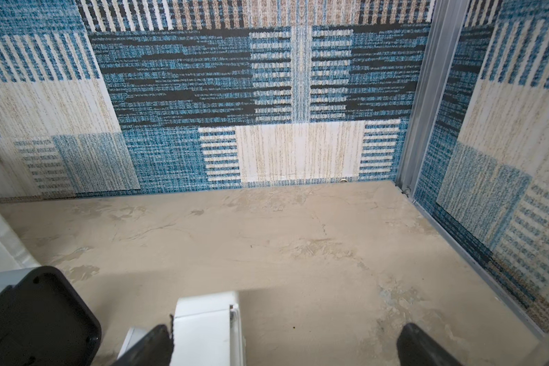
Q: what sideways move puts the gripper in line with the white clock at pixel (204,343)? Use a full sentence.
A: Centering the tool tip on the white clock at pixel (204,343) calls for a sideways translation of 5.4cm left.
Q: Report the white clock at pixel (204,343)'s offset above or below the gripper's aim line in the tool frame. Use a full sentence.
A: The end-effector-frame vertical offset from the gripper line to the white clock at pixel (204,343) comes out to 5.6cm down.
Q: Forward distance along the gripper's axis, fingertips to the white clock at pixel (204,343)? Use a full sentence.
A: Along where the gripper points, the separation between its tips and the white clock at pixel (204,343) is 3.7cm.
